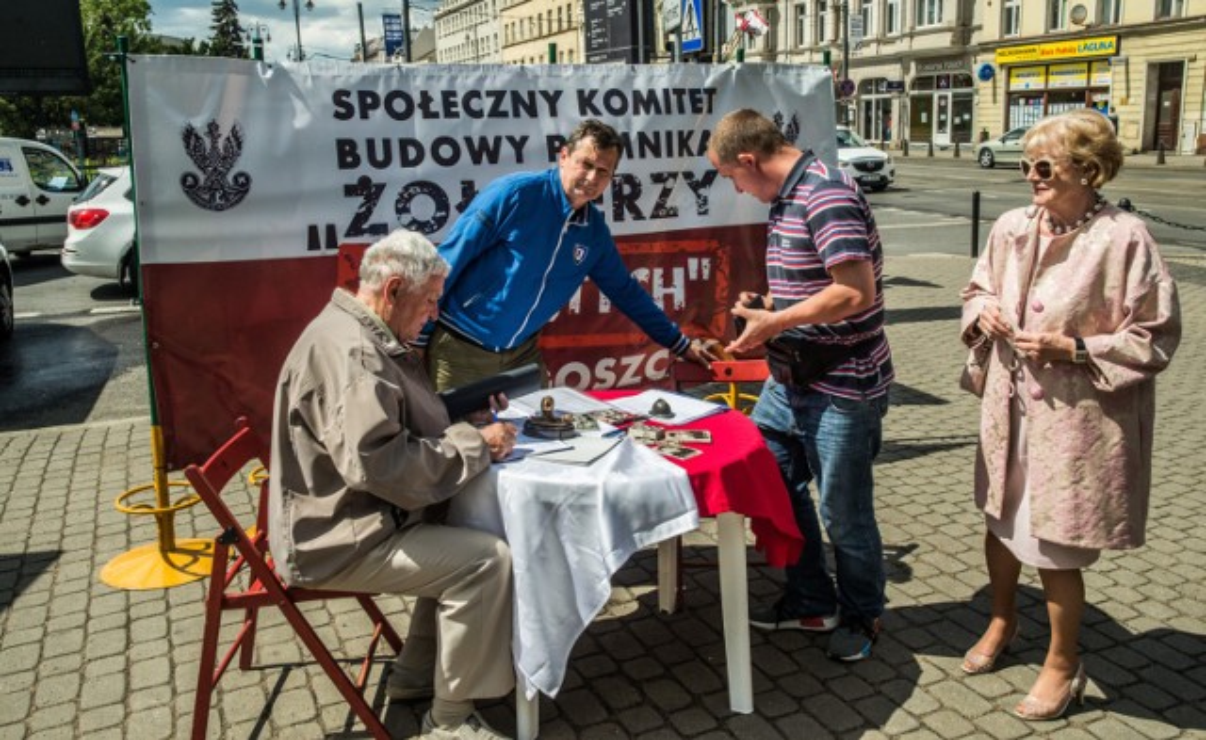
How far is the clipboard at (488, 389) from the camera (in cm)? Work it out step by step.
Edge pixels: (446, 409), (542, 370)
Real span ~ 35.6 cm
Span in pixels = sqrt((542 - 446)**2 + (409 - 370)**2) = 104 px
Focal length ~ 1020 px
Distance = focal length * real span / span in pixels = 1020 * 35.6 / 104 = 349.2 cm
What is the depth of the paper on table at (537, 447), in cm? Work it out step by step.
Edge pixels: (501, 460), (572, 446)
Real span ~ 23.7 cm
Span in pixels = sqrt((572 - 501)**2 + (460 - 446)**2) = 72 px
Distance = focal length * real span / span in pixels = 1020 * 23.7 / 72 = 335.8 cm
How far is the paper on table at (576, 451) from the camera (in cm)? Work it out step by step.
Edge pixels: (535, 457), (623, 438)
Real span ~ 28.5 cm
Span in pixels = sqrt((623 - 535)**2 + (457 - 438)**2) = 90 px
Distance = focal length * real span / span in pixels = 1020 * 28.5 / 90 = 323.0 cm
